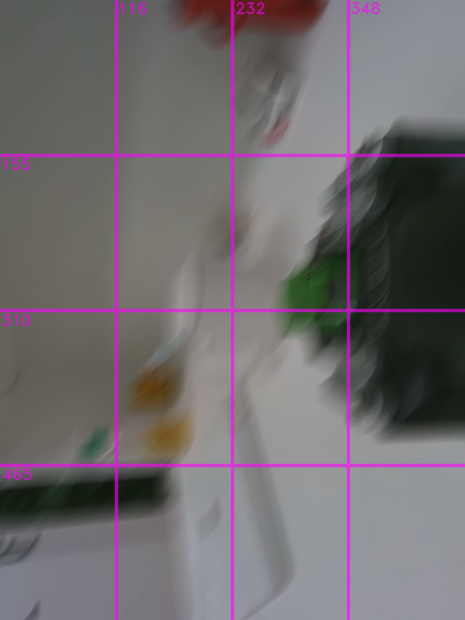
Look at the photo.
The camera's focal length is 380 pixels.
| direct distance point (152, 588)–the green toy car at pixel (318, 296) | 2129 mm |
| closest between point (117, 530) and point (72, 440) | Point (72, 440) |
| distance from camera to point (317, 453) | 302 mm |
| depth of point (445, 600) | 190 mm |
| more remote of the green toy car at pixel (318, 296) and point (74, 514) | Point (74, 514) |
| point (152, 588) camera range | 1796 mm |
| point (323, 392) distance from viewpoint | 299 mm |
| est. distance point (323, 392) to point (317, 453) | 50 mm |
